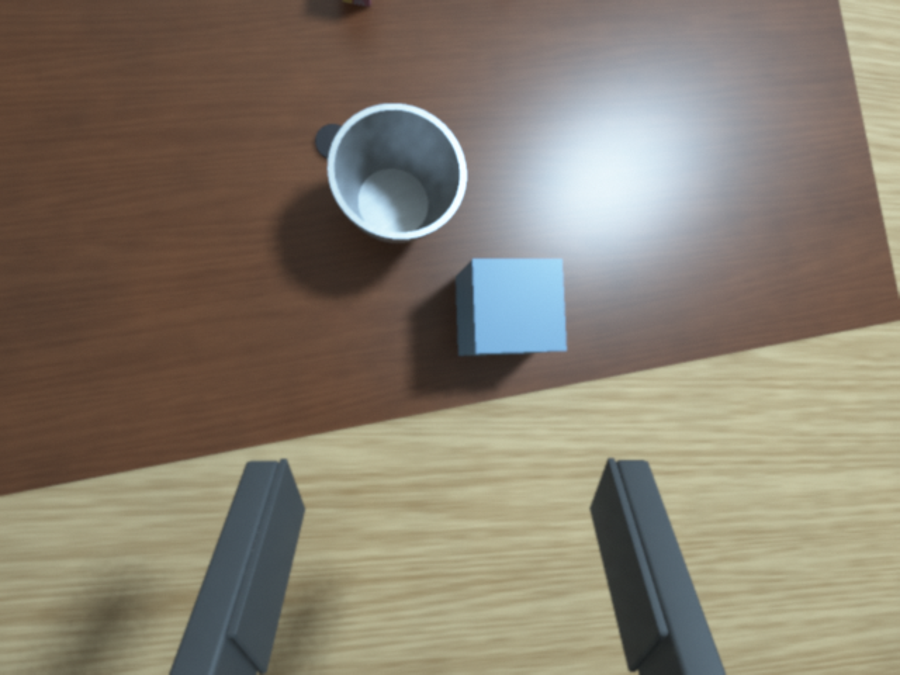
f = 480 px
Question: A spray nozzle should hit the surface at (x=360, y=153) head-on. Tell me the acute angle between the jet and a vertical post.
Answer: 76 deg

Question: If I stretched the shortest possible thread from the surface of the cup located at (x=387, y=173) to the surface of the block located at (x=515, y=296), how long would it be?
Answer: 2cm

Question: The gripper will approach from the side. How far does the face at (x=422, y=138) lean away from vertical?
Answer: 11 deg

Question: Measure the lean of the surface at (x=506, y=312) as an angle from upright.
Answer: 90 deg

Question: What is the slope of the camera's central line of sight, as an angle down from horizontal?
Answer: 80 deg

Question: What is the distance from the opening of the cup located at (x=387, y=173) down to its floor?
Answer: 4cm

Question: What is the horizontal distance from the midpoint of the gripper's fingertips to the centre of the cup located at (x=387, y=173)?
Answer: 11cm

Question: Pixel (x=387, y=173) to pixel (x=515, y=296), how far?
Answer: 9cm

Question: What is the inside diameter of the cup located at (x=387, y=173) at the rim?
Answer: 5cm

